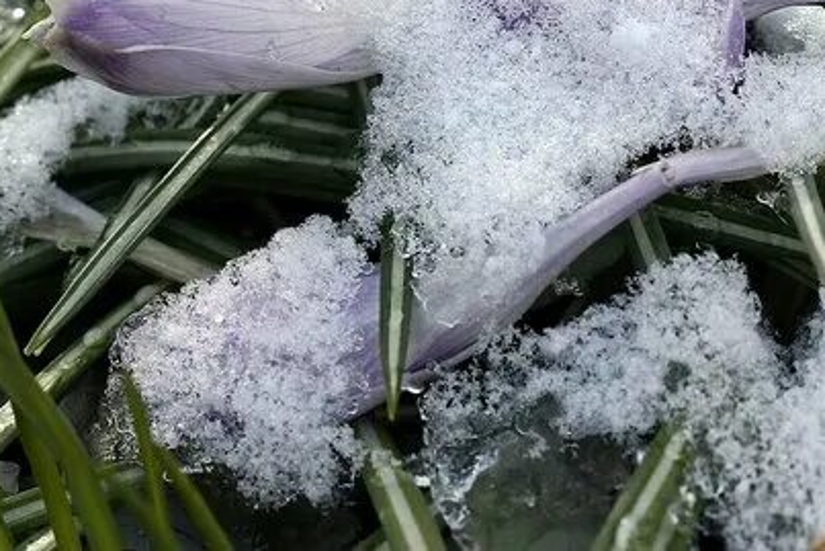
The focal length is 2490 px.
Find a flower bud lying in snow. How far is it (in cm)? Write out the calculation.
Pixel: (322, 332)
Endpoints: (156, 412), (758, 154)
Size in pixels = sqrt((758 - 156)^2 + (412 - 154)^2) = 655 px
Physical size: about 5.3 cm
Distance from the camera = focal length * physical size / size in pixels = 2490 * 5.3 / 655 = 20.1 cm
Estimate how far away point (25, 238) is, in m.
0.23
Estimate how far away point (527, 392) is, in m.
0.20
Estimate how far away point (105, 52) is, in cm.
19.7
